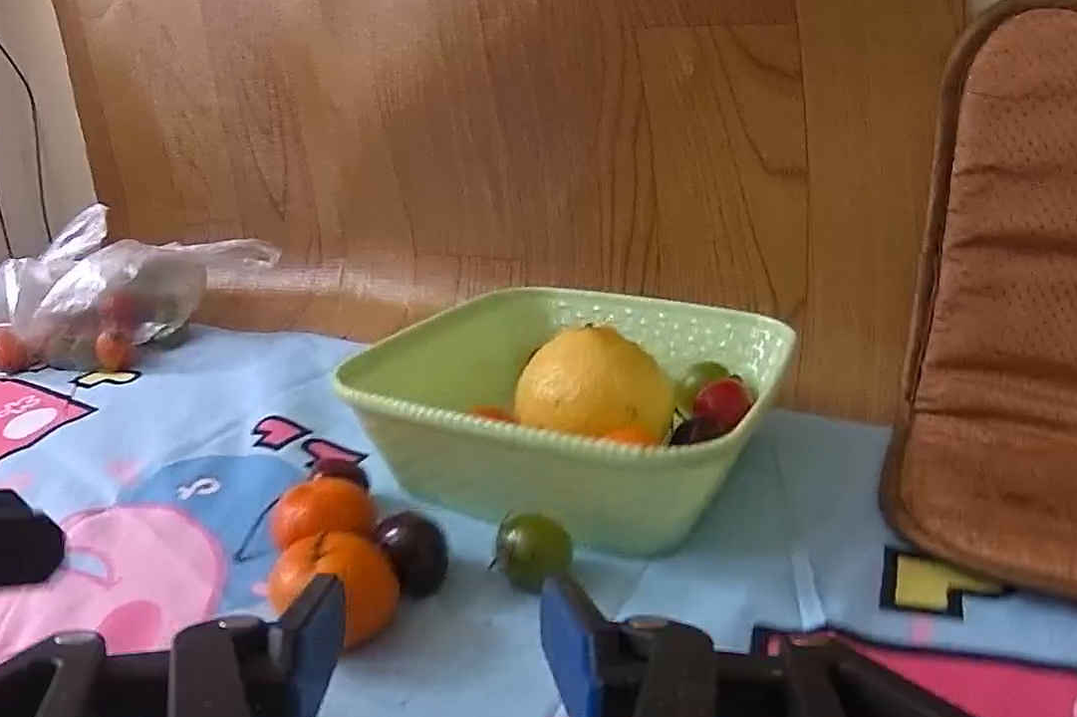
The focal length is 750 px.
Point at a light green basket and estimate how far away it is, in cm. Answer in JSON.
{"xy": [538, 474], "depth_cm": 25.3}
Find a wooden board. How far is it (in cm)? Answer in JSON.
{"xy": [508, 26], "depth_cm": 37.9}
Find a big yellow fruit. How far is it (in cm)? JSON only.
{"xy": [593, 381], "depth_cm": 28.3}
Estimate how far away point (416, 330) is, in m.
0.359
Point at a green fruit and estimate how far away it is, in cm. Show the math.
Location: (533, 546)
Endpoints: (528, 593), (539, 515)
Size in the image = √((539 − 528)² + (593 − 515)²) = 79 px
True size ≈ 2.7 cm
Depth = focal length × true size ÷ size in the image = 750 × 2.7 ÷ 79 = 25.6 cm
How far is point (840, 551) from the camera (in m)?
0.242
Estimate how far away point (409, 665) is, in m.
0.222
